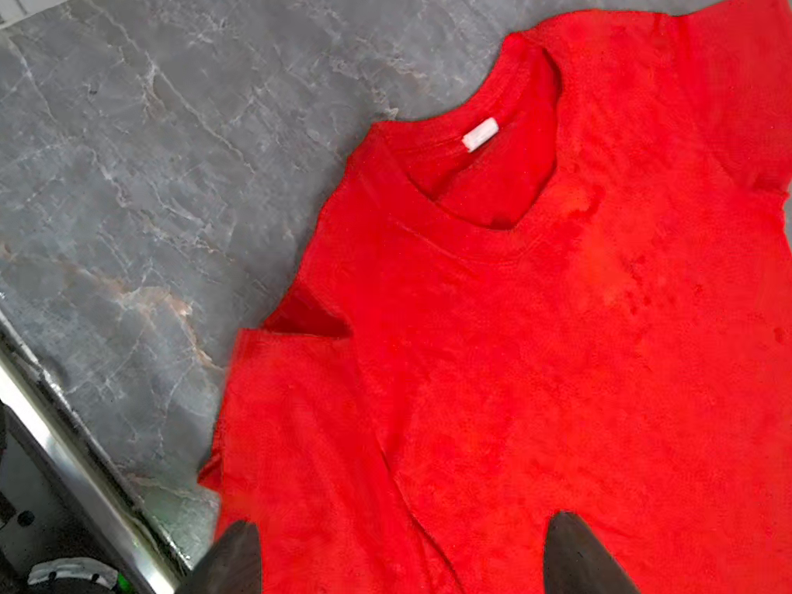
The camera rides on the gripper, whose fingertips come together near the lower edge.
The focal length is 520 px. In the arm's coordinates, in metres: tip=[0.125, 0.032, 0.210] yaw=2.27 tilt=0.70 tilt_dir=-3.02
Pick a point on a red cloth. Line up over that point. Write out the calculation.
Red cloth: pixel (542, 338)
Where the gripper would land: (238, 403)
Gap right in the picture ~ 0.203 m
Gap up in the picture ~ 0.030 m
Picture right, in the arm's axes = (cos(yaw), sin(yaw)) = (cos(2.27), sin(2.27)) = (-0.644, 0.765)
Picture up, in the arm's axes = (-sin(yaw), cos(yaw)) = (-0.765, -0.644)
Move = gap right * picture right + gap up * picture up = 0.203 * (-0.644, 0.765) + 0.030 * (-0.765, -0.644) = (-0.154, 0.136) m
New position = tip + move = (0.125, 0.032) + (-0.154, 0.136) = (-0.029, 0.168) m
Distance to move = sqrt((-0.154)**2 + 0.136**2) = 0.205 m
Lined up already (within 0.02 m)? 0.205 >= 0.02, so no
